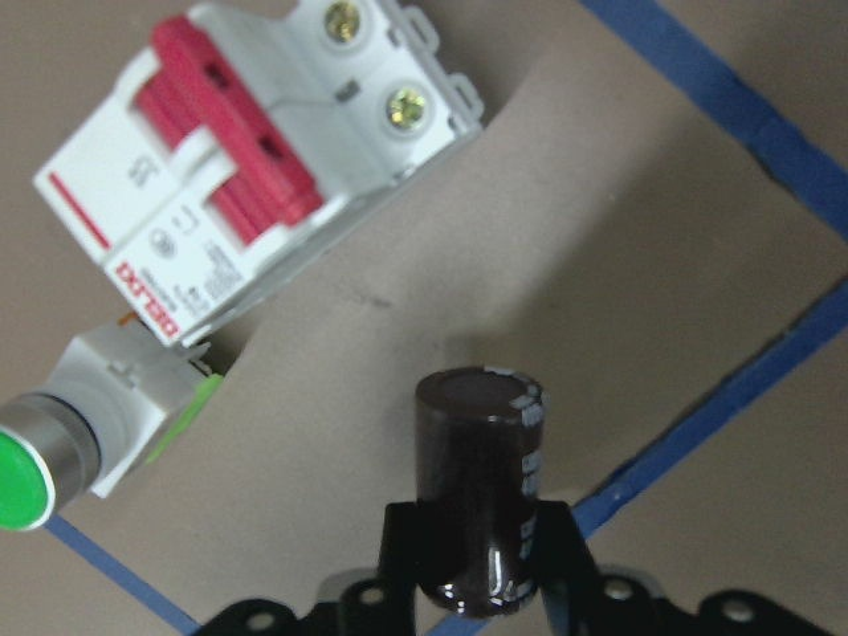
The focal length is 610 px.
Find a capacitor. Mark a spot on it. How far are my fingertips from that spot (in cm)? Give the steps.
Where the fingertips would meet: at (475, 540), depth ≈ 16.0 cm
Capacitor: at (481, 414), depth ≈ 12.8 cm
Ahead = object depth − fingertip depth = 12.8 − 16.0 = -3.2 cm
Right of the fingertips ≈ -0.1 cm
Down from the fingertips ≈ -3.8 cm
Distance = √(ahead² + right² + down²) = √((-3.2)² + (-0.1)² + (-3.8)²) = 5.0 cm
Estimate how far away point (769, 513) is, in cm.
16.1
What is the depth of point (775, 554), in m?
0.164
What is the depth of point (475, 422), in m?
0.127
